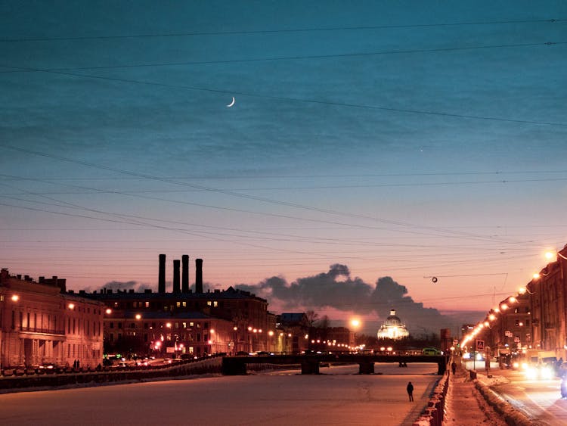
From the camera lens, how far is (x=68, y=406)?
60.8 meters

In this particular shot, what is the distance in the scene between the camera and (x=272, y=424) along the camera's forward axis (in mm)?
46344

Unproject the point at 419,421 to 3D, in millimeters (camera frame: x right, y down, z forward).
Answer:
(3652, 5563, 23953)

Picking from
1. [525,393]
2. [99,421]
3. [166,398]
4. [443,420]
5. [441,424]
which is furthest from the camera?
[166,398]

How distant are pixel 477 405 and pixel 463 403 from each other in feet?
10.4

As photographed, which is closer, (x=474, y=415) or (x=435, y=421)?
(x=435, y=421)

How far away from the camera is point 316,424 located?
45.1m

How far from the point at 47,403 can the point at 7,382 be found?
16.5m

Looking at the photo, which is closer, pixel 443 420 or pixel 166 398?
pixel 443 420

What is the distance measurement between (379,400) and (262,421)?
2418 centimetres

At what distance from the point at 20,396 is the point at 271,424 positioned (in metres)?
34.6

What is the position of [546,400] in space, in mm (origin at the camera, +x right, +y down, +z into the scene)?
(15084, 10734, 51250)

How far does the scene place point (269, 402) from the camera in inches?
2751

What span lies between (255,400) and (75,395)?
16.5 metres

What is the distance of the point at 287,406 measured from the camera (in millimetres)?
63125

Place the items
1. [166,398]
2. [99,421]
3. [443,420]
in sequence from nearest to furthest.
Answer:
[443,420] → [99,421] → [166,398]

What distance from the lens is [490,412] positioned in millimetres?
48406

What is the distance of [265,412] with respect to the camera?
57.1 m

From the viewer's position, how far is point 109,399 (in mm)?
70188

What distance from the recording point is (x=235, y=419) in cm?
5022

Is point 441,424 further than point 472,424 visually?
No

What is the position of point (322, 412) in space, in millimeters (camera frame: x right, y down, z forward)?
(2421, 12409, 55656)

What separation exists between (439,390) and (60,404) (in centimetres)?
3095
